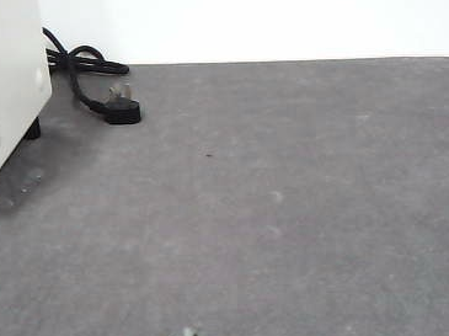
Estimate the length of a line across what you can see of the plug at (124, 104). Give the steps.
Physical size: about 3.4 cm
Opposite edges: (105, 104), (138, 104)
Apparent size = 138 - 105 = 33 px
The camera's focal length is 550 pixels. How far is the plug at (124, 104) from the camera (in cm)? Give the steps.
Depth = focal length * physical size / apparent size = 550 * 3.4 / 33 = 56.7 cm
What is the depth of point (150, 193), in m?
0.434
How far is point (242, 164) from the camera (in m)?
0.478
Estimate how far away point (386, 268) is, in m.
0.351
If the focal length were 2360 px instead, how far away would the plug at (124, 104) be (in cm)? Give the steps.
Depth = focal length * physical size / apparent size = 2360 * 3.4 / 33 = 243.2 cm
